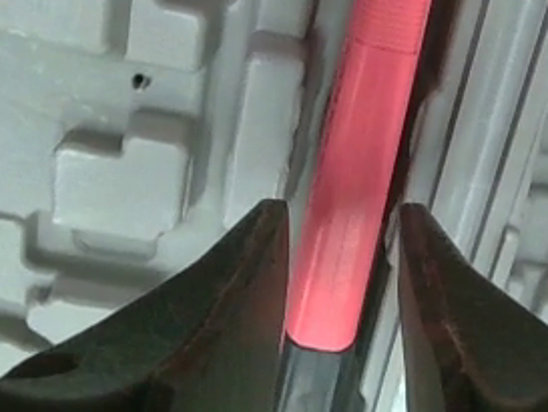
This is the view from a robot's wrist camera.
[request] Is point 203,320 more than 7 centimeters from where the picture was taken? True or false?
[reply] True
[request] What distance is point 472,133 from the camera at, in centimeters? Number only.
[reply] 15.0
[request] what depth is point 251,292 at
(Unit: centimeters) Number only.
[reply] 10.8
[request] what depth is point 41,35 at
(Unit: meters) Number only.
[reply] 0.151
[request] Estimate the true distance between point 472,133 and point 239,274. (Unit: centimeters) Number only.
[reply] 6.4
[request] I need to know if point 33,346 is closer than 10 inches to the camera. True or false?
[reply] True
